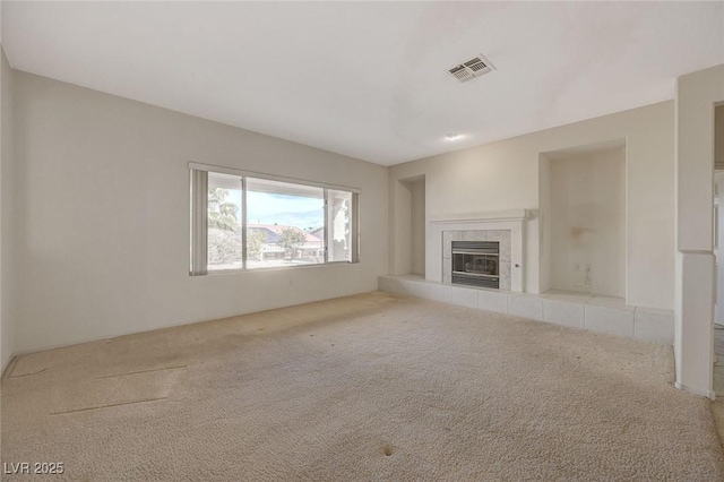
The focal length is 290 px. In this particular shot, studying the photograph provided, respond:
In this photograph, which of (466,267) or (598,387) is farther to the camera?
(466,267)

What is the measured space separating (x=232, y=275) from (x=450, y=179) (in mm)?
4160

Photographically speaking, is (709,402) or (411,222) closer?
(709,402)

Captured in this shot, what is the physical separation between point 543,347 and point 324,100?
3.64m

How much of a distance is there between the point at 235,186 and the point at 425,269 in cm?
382

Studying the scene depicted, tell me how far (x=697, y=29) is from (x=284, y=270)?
5.06 meters

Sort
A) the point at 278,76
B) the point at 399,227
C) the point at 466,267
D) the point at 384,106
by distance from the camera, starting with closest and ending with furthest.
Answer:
1. the point at 278,76
2. the point at 384,106
3. the point at 466,267
4. the point at 399,227

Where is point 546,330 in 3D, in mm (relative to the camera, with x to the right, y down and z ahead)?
(2311, 1124, 3570)

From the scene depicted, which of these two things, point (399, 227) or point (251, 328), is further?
point (399, 227)

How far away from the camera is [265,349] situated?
2.99 meters

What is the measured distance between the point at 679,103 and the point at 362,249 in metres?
4.69

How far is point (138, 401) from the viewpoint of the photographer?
2.02m

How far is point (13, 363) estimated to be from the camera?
2557mm

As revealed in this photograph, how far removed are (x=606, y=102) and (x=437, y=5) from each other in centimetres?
277

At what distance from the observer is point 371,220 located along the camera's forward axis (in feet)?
20.4

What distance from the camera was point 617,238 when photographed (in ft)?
13.8

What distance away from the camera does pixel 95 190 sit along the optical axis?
3.15 m

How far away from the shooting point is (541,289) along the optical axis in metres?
4.39

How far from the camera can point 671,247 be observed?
3314 mm

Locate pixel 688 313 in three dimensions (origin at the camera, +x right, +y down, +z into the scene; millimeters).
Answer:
(2515, 562, 2201)

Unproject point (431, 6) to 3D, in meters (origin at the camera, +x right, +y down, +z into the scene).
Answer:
(0.47, -1.60, 1.95)

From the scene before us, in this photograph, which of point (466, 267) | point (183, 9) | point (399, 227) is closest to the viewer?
point (183, 9)

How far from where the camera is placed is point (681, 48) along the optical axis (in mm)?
2320
